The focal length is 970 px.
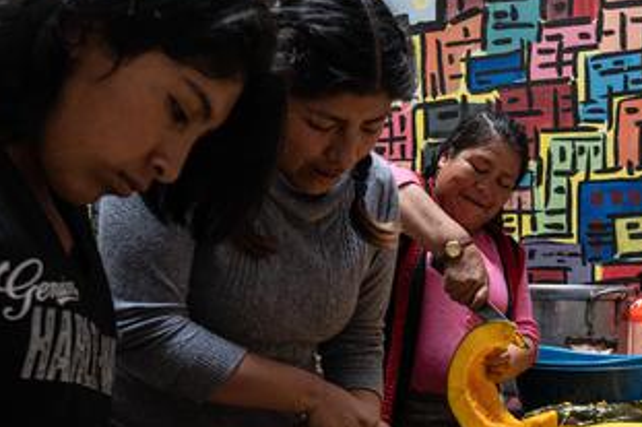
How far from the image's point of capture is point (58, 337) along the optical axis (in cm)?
115

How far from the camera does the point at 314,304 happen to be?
6.44 feet

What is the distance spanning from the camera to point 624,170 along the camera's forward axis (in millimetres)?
4449

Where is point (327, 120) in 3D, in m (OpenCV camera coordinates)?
(0.01, -0.17, 1.80)

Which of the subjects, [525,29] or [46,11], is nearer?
[46,11]

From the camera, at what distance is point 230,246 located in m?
1.85

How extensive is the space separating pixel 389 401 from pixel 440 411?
0.16 m

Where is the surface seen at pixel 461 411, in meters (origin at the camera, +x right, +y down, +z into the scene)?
(0.36, 0.51, 2.53)

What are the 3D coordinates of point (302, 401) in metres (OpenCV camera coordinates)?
(-0.04, 0.35, 1.81)

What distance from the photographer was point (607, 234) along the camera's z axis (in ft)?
14.7

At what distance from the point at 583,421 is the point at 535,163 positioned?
209 centimetres

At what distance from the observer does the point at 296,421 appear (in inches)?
80.4

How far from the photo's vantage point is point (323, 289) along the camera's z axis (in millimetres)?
1970

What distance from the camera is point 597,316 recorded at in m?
4.15

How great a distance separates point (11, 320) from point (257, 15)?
1.69 ft

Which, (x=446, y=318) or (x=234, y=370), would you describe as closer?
(x=234, y=370)

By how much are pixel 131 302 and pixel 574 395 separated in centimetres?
183

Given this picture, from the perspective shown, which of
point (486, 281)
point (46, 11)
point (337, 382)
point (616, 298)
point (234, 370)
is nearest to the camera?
point (46, 11)

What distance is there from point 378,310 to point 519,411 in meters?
1.18

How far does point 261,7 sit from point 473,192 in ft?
6.53

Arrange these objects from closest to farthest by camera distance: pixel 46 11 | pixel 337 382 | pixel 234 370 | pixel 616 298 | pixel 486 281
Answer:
pixel 46 11 < pixel 234 370 < pixel 337 382 < pixel 486 281 < pixel 616 298

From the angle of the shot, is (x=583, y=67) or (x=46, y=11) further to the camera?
(x=583, y=67)

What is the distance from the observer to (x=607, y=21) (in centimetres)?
447
